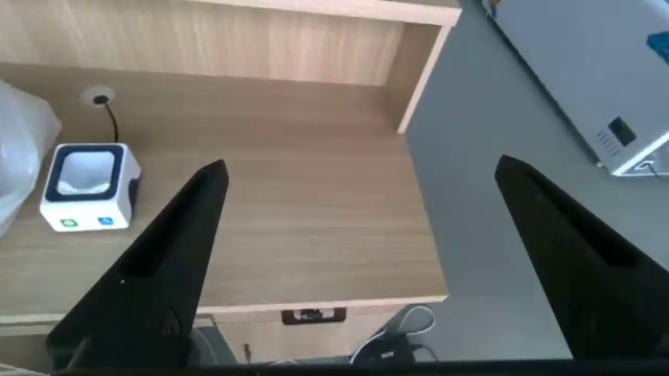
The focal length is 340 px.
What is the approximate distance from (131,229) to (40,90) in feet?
1.149

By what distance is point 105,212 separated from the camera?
1.507 ft

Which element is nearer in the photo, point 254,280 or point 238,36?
point 254,280

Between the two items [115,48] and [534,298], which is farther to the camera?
[534,298]

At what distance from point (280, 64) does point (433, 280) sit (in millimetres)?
505

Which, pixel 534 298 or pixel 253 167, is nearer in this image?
pixel 253 167

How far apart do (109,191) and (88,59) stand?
36.1cm

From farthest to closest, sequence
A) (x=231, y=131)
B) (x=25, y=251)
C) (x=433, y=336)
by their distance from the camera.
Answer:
(x=433, y=336)
(x=231, y=131)
(x=25, y=251)

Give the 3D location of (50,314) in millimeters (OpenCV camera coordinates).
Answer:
(-350, 161, 415)

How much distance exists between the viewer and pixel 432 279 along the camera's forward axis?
20.95 inches

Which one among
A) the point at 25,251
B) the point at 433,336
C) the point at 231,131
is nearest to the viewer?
the point at 25,251

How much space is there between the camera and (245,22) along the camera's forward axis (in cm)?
61.4

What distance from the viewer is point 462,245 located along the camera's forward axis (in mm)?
1450

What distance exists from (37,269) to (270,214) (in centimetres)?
31.1

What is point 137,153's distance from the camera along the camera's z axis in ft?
1.844

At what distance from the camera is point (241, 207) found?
0.543 meters

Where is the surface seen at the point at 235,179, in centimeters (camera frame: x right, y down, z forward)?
(-16.4, -1.2, 57.2)

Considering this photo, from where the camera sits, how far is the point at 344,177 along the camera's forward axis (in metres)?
0.612

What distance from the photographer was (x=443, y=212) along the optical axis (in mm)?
1510

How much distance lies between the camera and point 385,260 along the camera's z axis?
537 mm

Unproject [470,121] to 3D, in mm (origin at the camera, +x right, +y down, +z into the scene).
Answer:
(748, -348, 1826)

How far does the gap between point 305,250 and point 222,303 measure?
141 mm

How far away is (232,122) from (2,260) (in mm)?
380
